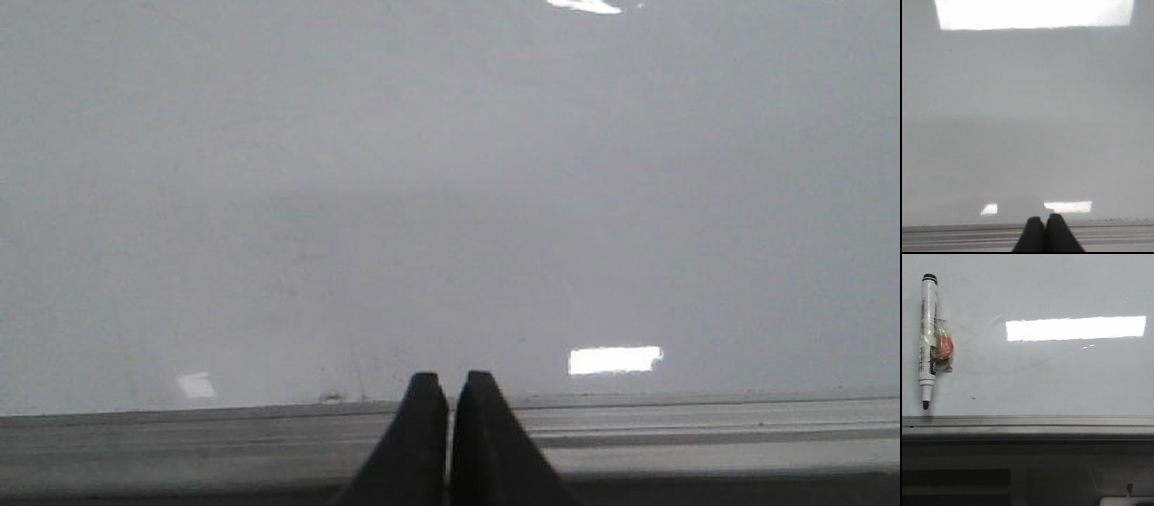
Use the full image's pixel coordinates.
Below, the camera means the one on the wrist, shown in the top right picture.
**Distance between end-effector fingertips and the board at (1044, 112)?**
roughly 90 mm

